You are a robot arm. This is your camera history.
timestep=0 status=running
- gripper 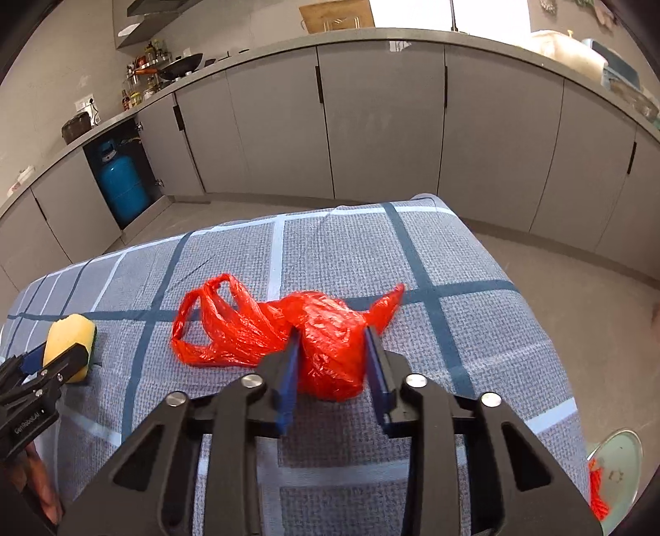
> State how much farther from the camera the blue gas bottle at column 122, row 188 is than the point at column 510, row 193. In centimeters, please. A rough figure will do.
approximately 44 centimetres
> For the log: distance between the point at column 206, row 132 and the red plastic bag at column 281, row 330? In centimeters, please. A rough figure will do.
approximately 130 centimetres
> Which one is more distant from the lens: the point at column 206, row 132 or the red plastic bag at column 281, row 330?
the point at column 206, row 132
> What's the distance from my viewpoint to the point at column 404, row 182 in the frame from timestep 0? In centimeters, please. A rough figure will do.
approximately 90 centimetres
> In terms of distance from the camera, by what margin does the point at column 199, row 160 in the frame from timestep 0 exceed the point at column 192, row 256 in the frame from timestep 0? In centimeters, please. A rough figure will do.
approximately 95 centimetres
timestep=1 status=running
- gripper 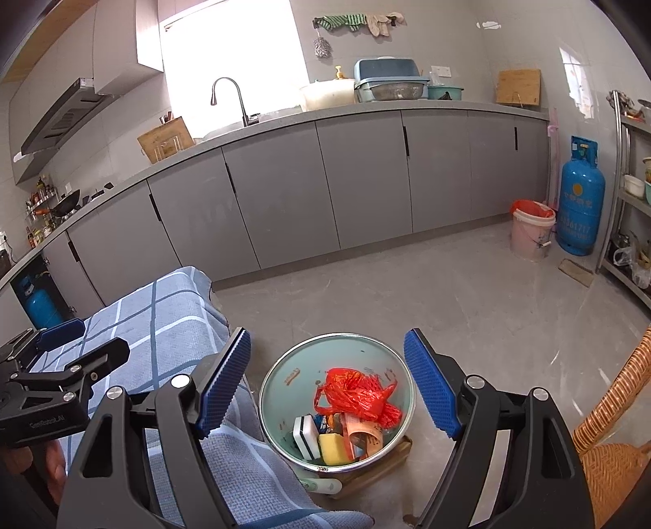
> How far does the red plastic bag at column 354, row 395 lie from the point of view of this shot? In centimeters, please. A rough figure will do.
approximately 35 centimetres
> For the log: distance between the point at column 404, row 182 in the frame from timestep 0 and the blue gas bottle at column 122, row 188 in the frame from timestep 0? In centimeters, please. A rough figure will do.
approximately 168 centimetres
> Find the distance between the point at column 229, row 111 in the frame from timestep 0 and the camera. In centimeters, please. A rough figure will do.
approximately 90 centimetres
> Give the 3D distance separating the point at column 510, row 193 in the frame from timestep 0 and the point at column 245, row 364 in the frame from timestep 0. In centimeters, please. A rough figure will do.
approximately 100 centimetres
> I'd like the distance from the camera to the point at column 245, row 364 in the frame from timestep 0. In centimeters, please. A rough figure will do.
approximately 13 centimetres
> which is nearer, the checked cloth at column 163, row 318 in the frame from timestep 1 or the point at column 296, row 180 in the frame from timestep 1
the checked cloth at column 163, row 318 in the frame from timestep 1
